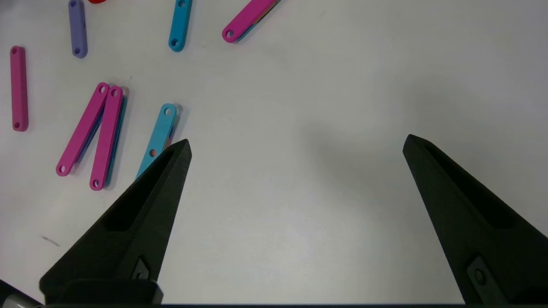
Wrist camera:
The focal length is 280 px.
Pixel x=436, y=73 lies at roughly 0.26 m from the camera.
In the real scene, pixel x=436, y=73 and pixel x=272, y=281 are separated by 0.26 m, point to point.
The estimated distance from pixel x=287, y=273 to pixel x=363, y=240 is 0.08 m.
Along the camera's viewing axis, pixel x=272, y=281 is 0.28 m out.
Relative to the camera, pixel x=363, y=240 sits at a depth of 0.26 m.
